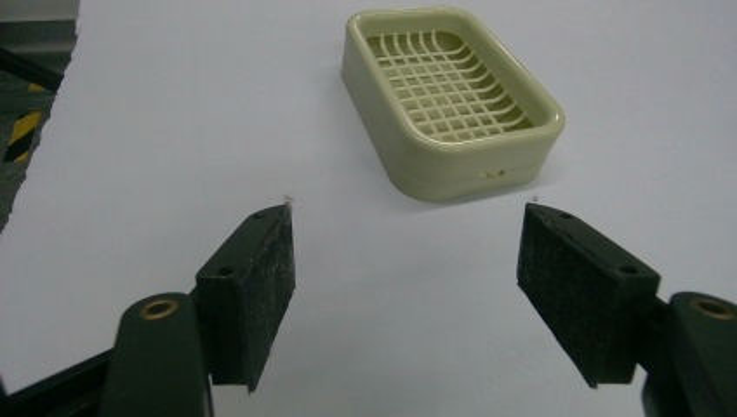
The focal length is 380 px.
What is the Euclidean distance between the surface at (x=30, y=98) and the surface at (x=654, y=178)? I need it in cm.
124.0
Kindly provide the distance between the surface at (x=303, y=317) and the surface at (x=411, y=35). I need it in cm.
18.2
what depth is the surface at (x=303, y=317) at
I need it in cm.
14.0
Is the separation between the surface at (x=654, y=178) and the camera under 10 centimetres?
no
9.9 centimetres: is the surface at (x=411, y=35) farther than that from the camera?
yes
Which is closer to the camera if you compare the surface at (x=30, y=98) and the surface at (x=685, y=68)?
surface at (x=685, y=68)
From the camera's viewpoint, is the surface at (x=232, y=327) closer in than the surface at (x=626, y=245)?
yes
